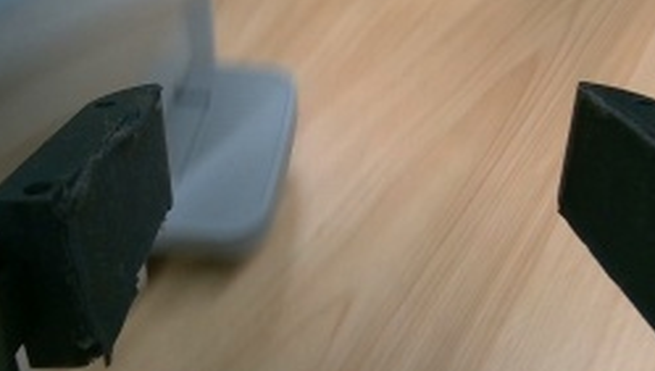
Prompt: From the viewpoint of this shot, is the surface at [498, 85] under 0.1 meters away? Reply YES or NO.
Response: NO.

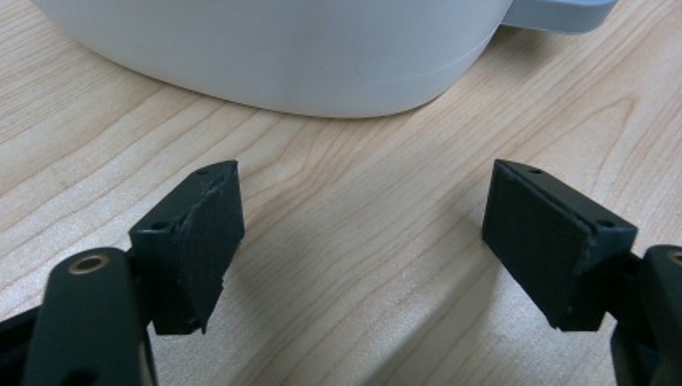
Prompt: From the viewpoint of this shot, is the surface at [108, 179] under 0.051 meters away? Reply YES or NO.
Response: NO.

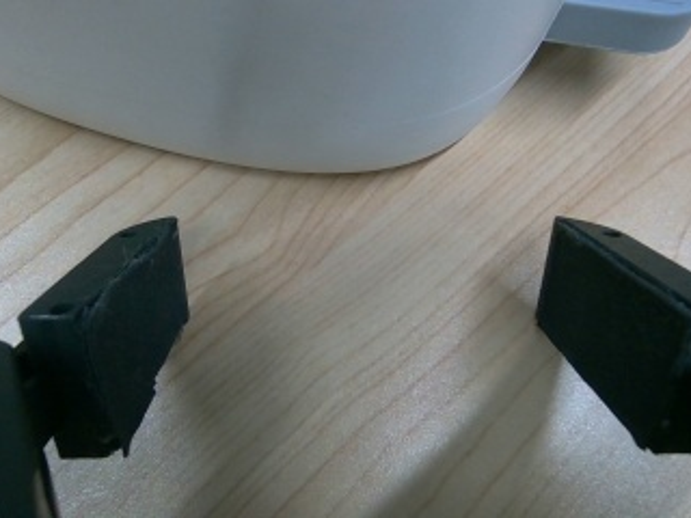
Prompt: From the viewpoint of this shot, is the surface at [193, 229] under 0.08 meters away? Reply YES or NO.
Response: NO.

